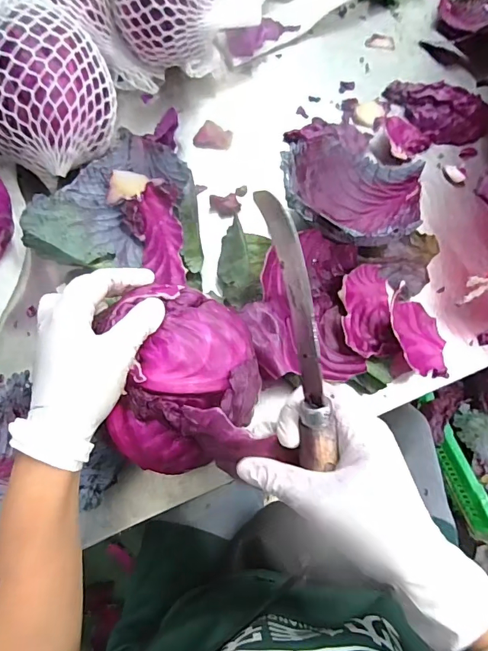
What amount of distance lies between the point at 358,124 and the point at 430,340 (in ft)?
0.859

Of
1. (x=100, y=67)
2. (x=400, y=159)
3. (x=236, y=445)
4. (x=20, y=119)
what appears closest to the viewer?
(x=236, y=445)

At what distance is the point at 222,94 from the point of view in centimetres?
54.0

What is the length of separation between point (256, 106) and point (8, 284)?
0.353 meters

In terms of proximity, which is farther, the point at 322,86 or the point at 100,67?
the point at 322,86

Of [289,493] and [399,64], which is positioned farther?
[399,64]

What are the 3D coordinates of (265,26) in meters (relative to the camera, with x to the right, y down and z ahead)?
(0.019, -0.348, 0.554)

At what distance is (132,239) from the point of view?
451 millimetres

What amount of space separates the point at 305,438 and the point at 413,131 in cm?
42.1

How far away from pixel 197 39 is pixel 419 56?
10.41 inches

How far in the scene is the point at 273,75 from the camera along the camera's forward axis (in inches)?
21.76

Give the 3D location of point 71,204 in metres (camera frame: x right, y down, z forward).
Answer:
(-0.169, -0.114, 0.408)

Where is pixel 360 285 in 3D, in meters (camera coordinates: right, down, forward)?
(0.111, -0.035, 0.436)

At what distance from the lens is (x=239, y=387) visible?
28.1cm

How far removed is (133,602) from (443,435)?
737 millimetres

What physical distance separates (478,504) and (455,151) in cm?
72.6

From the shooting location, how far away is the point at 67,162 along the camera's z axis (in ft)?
1.361

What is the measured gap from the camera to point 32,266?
1.490 feet

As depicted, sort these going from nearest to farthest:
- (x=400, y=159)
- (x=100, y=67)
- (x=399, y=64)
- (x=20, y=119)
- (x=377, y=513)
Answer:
(x=377, y=513) → (x=20, y=119) → (x=100, y=67) → (x=400, y=159) → (x=399, y=64)

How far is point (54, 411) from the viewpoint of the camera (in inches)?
9.53

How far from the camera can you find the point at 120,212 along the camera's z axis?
44.2 centimetres

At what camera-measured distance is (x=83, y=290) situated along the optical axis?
0.282 metres
